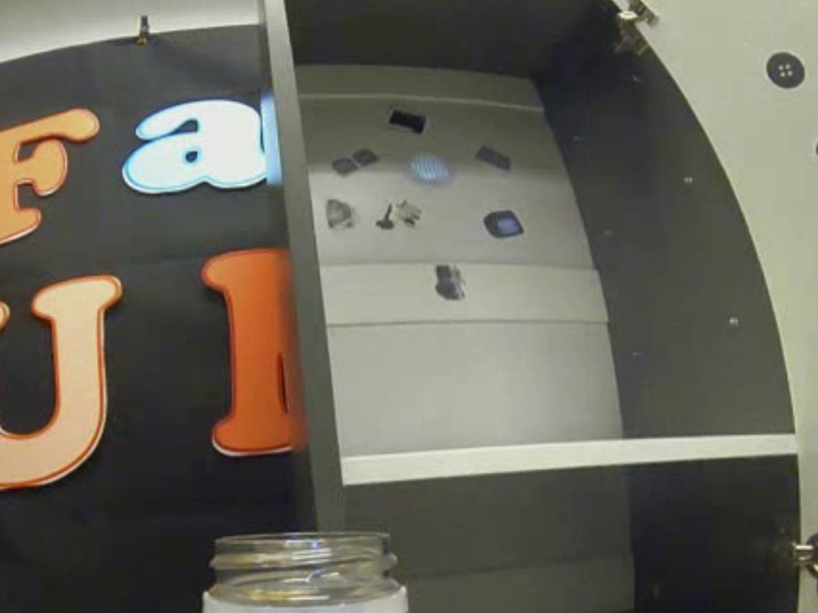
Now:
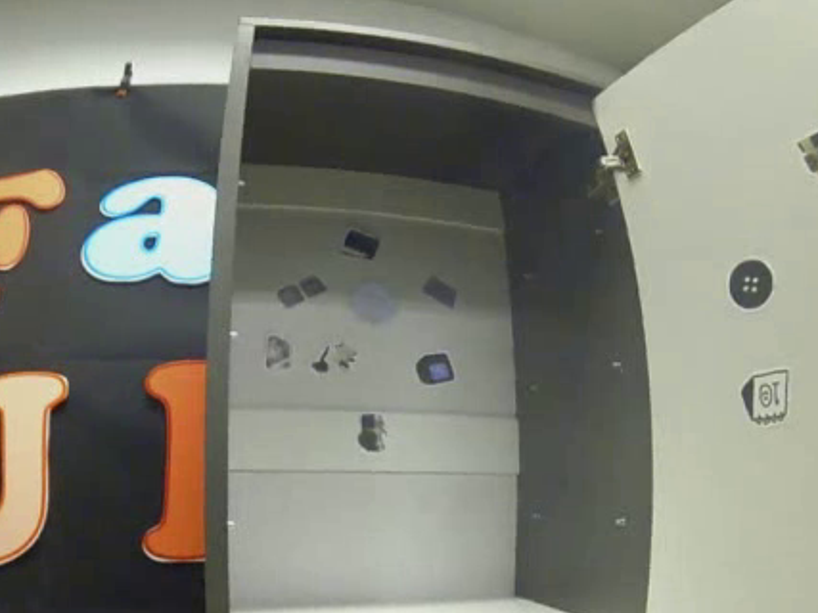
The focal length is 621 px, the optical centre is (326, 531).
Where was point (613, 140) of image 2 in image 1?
[624, 0]
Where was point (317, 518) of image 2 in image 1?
[407, 369]
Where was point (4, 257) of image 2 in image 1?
[45, 184]
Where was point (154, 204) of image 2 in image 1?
[190, 124]
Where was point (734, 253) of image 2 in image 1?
[762, 51]
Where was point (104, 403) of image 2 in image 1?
[160, 300]
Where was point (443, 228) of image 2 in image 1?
[484, 107]
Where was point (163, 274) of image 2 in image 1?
[209, 181]
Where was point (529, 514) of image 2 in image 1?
[627, 356]
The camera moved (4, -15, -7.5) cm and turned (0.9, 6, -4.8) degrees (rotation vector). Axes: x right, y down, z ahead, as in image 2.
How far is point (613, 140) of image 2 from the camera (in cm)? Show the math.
Same point in image 1: (624, 0)
Lens distortion: too large to triangulate
Estimated depth ≈ 42.2 cm
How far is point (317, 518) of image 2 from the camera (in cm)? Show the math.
Same point in image 1: (407, 369)
Lens distortion: too large to triangulate
Estimated depth ≈ 69.0 cm
